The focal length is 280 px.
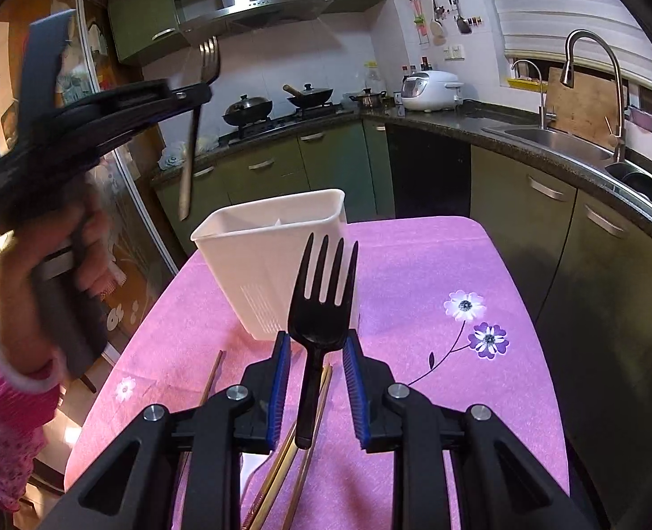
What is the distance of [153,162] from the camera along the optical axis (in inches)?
57.49

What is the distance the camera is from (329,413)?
0.24 metres

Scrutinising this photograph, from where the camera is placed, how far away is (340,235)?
0.22 m

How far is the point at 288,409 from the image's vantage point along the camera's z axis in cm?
24.6

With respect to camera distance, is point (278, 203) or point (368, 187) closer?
point (278, 203)

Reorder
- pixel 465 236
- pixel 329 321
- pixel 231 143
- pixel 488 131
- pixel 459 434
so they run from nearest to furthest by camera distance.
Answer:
pixel 459 434
pixel 329 321
pixel 465 236
pixel 488 131
pixel 231 143

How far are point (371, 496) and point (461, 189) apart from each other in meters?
0.97

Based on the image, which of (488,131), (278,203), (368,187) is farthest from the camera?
(368,187)

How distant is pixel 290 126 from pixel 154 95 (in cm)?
148.4

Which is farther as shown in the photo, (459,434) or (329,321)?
(329,321)

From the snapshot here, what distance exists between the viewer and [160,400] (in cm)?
26.9

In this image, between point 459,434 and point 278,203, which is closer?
point 459,434

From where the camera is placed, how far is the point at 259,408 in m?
0.08

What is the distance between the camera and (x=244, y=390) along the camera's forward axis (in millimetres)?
80

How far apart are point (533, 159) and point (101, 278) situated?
816mm

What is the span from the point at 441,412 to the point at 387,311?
25.8cm

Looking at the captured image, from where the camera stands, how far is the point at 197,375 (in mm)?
297

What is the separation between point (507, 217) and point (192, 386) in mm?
875

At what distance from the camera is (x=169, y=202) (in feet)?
4.53

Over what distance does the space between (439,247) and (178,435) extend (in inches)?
16.42

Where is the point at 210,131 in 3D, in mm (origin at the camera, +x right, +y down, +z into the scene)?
(-733, -874, 1516)

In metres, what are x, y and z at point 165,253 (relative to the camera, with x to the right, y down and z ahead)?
(-0.878, -0.070, 1.328)

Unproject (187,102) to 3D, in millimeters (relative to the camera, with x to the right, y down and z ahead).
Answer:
(-92, -112, 145)
